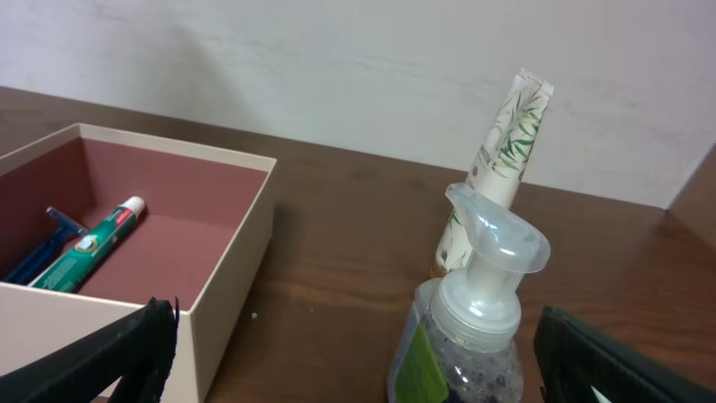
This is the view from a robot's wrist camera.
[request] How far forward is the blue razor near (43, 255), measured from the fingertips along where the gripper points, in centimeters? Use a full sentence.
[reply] Depth-wise, along the approach, the blue razor near (43, 255) lies in front of the fingers by 17.7 centimeters.
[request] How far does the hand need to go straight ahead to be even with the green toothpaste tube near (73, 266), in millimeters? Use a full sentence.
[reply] Projected onto the approach axis, the distance from the fingertips to the green toothpaste tube near (73, 266) comes to 164 millimeters.
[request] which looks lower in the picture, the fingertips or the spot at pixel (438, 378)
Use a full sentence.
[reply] In the picture, the spot at pixel (438, 378) appears lower than the fingertips.
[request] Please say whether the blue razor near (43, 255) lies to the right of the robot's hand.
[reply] No.
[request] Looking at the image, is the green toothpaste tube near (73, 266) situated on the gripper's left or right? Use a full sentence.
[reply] The green toothpaste tube near (73, 266) lies to the gripper's left.
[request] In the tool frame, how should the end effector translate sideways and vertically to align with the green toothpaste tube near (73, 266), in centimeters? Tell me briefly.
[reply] Move 22.4 centimeters left and 9.5 centimeters down.
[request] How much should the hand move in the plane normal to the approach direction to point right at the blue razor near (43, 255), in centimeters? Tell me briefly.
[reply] The gripper should go 25.8 centimeters left and 9.4 centimeters down.
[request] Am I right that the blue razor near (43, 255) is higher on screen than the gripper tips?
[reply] Yes.
